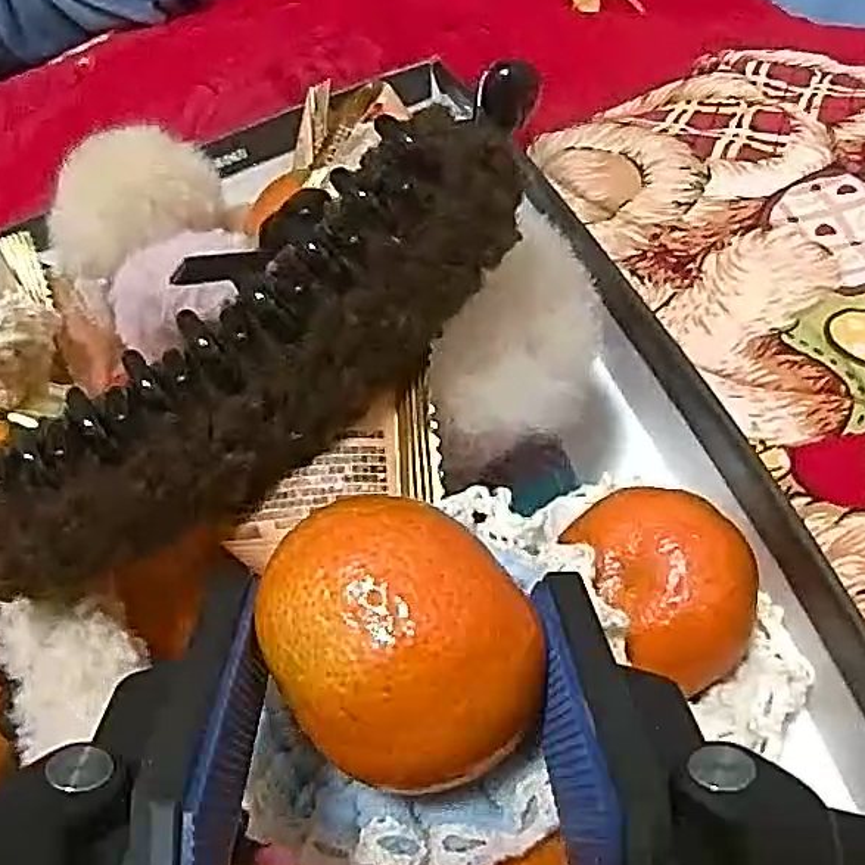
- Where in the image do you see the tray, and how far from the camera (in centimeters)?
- 706,397, 17.1cm
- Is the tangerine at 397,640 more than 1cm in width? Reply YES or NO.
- YES.
